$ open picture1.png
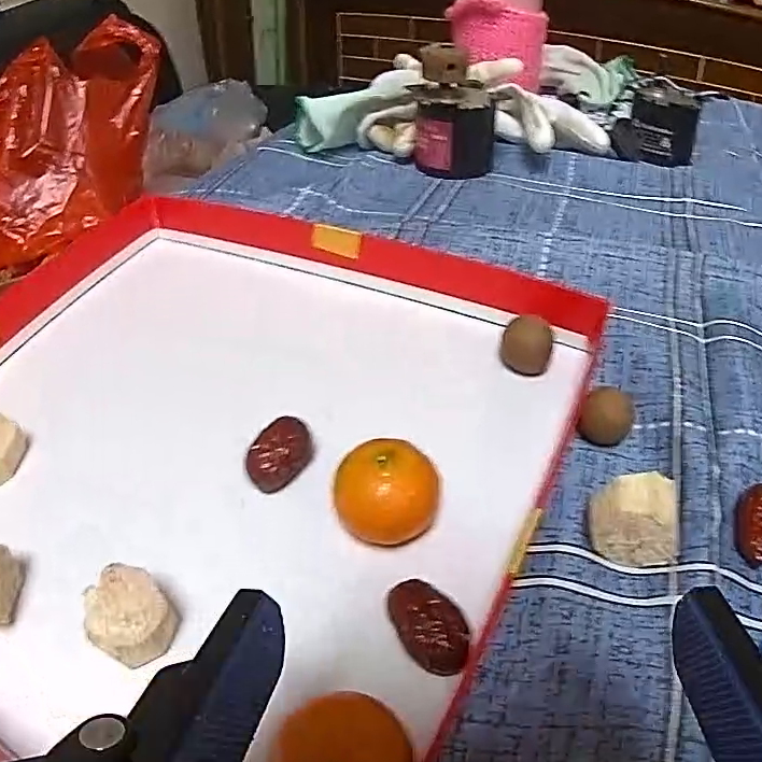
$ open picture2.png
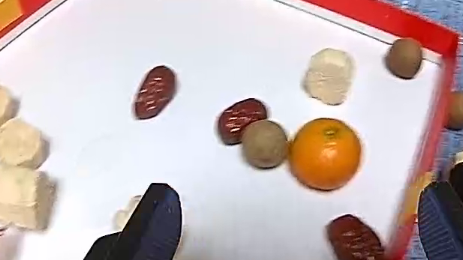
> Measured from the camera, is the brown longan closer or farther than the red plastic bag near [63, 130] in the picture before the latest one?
closer
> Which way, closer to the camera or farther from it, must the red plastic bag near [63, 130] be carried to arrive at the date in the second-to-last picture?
closer
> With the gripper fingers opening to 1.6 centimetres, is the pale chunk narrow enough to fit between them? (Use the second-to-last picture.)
no
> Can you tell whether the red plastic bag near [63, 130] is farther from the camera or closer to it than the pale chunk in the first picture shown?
farther
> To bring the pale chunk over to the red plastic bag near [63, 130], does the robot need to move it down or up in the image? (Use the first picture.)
up
